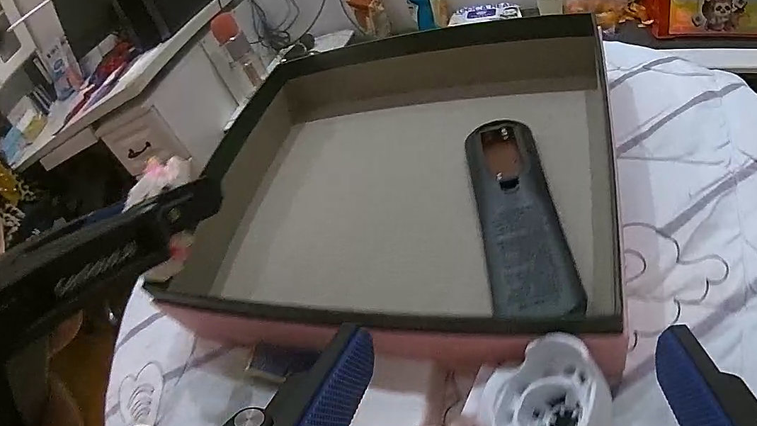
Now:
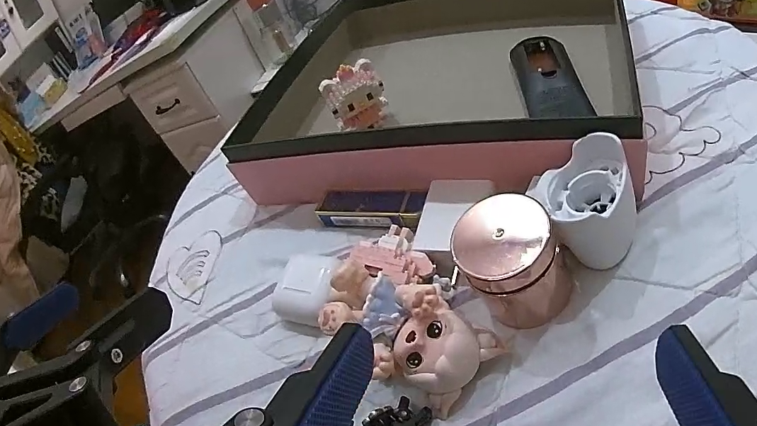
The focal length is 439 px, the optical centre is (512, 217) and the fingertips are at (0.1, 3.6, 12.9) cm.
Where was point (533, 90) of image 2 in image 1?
[490, 210]
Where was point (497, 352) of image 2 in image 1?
out of view
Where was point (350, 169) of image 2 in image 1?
[275, 331]
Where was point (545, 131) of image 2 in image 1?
[494, 327]
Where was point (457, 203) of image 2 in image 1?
[394, 392]
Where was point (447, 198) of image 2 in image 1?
[383, 382]
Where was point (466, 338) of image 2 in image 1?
out of view
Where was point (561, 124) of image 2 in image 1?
[512, 322]
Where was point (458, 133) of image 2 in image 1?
[394, 322]
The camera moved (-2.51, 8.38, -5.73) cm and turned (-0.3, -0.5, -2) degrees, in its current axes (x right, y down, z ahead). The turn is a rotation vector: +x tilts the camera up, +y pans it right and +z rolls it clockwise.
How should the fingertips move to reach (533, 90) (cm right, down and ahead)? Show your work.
Match in image 1: (490, 210)
Lens distortion: small
Corrected for the turn = (490, 210) rotated by (0.3, 0.5, 2) degrees = (494, 207)
Disparity in y = 207 - 90 = 117 px
Pixels from centre = 207 - 217 = -10 px
Depth = (focal length × move down - pixels from centre × move ahead) / disparity = (439 × 8.38 - (-10) × (-5.73)) / 117 = (3678.82 - 57.3) / 117 = 3621.52 / 117 = 31.0 cm
Right of the camera ≈ 1.5 cm
Down from the camera ≈ -9.3 cm
From the fingertips = (right, down, depth) - fingertips = (1.5, -9.3, 31.0) - (0.1, 3.6, 12.9) = (1.4, -12.9, 18.1) cm
Between the fingers? no
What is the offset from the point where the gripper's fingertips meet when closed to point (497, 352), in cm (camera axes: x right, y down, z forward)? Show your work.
Match in image 1: out of view, so can't triangulate
Depth by eye ≈ 19.2 cm
Right of the camera ≈ -0.7 cm
Down from the camera ≈ 6.1 cm
From the fingertips = (right, down, depth) - fingertips = (-0.7, 6.1, 19.2) - (0.1, 3.6, 12.9) = (-0.8, 2.5, 6.3) cm
Between the fingers? no
